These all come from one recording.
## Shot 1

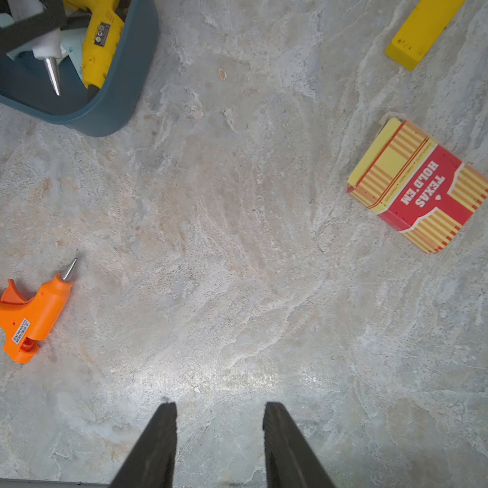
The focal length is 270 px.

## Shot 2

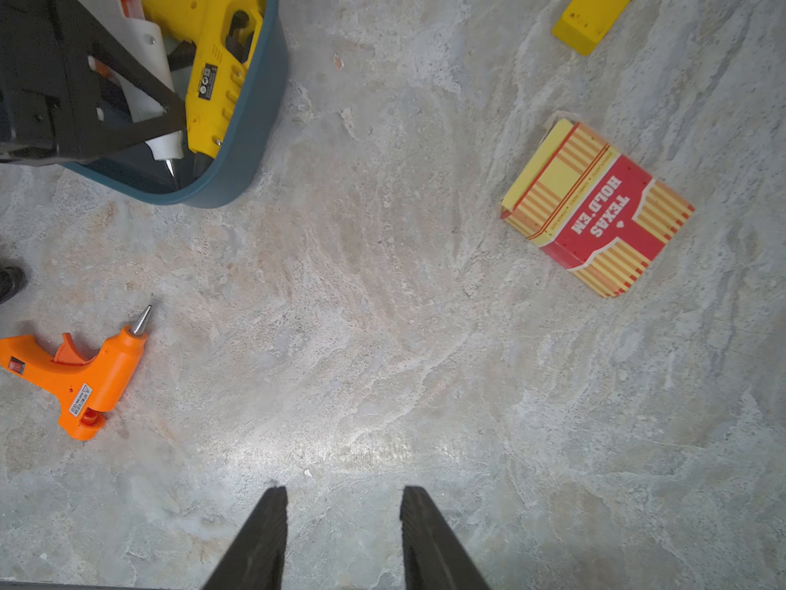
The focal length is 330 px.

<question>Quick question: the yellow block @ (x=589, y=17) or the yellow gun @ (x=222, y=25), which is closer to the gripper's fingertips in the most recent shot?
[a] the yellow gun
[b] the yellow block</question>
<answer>[a] the yellow gun</answer>
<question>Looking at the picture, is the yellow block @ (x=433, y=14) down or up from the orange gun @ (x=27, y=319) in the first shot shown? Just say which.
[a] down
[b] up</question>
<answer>[b] up</answer>
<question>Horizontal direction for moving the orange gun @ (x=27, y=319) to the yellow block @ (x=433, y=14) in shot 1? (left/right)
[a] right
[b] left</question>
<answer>[a] right</answer>
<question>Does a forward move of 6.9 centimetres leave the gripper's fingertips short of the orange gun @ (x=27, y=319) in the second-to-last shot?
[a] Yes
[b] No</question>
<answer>[a] Yes</answer>
